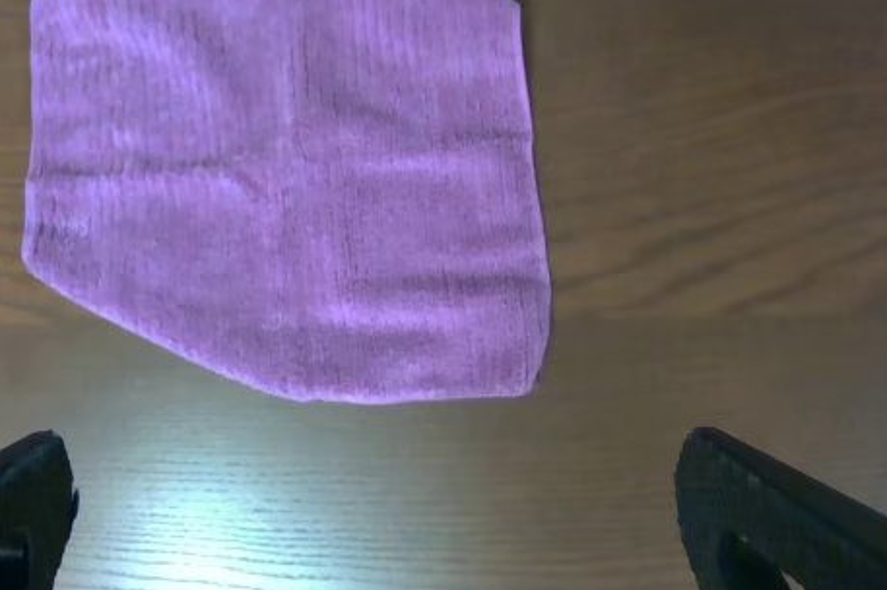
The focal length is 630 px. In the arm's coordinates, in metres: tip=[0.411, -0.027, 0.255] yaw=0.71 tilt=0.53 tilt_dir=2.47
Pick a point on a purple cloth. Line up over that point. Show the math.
Purple cloth: pixel (282, 195)
Going straight down, the gripper lands at: (420, 354)
Offset right in the image ~ -0.080 m
Offset up in the image ~ 0.093 m
Image right, in the arm's axes = (cos(yaw), sin(yaw)) = (cos(0.71), sin(0.71)) = (0.758, 0.652)
Image up, in the arm's axes = (-sin(yaw), cos(yaw)) = (-0.652, 0.758)
Move = offset right * image right + offset up * image up = -0.080 * (0.758, 0.652) + 0.093 * (-0.652, 0.758) = (-0.121, 0.018) m
New position = tip + move = (0.411, -0.027) + (-0.121, 0.018) = (0.290, -0.009) m
Length of the move = sqrt((-0.121)**2 + 0.018**2) = 0.122 m
Lined up to begin with (within 0.02 m)? 0.122 >= 0.02, so no
